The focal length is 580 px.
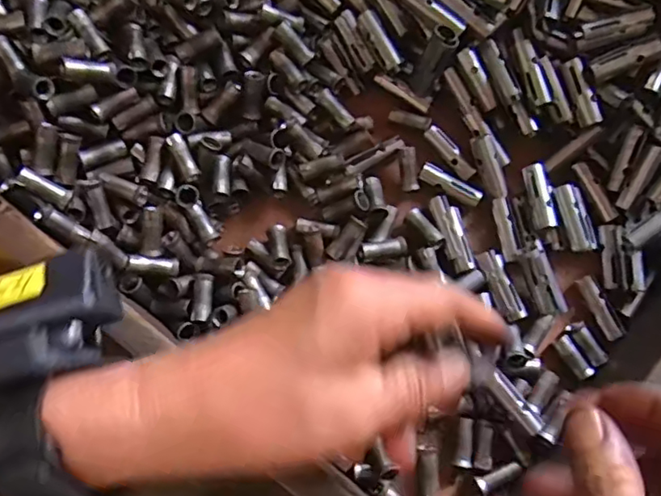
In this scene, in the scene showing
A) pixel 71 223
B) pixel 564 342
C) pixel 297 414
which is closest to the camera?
pixel 297 414

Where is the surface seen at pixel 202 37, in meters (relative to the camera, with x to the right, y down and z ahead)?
(-0.069, -0.113, 0.312)

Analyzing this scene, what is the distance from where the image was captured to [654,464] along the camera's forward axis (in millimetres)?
235

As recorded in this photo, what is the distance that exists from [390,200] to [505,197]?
0.06m

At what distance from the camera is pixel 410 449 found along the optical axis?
24.0 cm

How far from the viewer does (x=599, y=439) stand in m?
0.21

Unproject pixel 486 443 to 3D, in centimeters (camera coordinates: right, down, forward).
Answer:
(8.2, 10.3, 30.4)

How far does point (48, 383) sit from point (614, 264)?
284mm

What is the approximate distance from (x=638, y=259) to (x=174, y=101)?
0.867 ft

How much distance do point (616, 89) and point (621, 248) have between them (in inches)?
3.42

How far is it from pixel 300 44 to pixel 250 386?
202mm

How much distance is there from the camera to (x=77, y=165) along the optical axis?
0.978 feet

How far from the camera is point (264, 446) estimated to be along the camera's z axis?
0.618 ft

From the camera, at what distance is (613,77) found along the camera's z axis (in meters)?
0.31

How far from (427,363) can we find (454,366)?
0.01m

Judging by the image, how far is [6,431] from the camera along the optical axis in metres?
0.20

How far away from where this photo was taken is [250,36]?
0.32 meters

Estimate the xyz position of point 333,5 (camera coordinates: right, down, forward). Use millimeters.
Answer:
(2, -140, 335)

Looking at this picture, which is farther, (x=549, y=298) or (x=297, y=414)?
(x=549, y=298)

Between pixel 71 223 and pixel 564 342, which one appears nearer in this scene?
pixel 71 223

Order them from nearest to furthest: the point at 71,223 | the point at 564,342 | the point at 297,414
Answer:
the point at 297,414 → the point at 71,223 → the point at 564,342

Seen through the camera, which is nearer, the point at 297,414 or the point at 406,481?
the point at 297,414

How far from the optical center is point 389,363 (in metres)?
0.21
